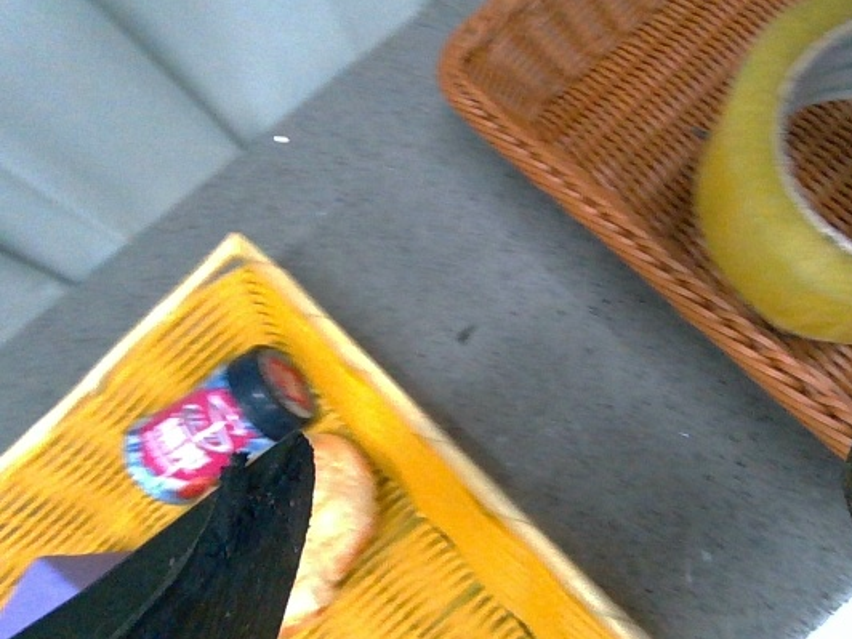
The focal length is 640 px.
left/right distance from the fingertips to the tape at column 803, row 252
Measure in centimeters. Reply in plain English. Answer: From here, 8.2 cm to the right.
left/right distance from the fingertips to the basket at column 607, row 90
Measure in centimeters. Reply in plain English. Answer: From here, 4.4 cm to the right.
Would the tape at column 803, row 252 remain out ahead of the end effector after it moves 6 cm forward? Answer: yep
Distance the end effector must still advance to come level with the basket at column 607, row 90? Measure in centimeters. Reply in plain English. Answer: 30.1 cm.
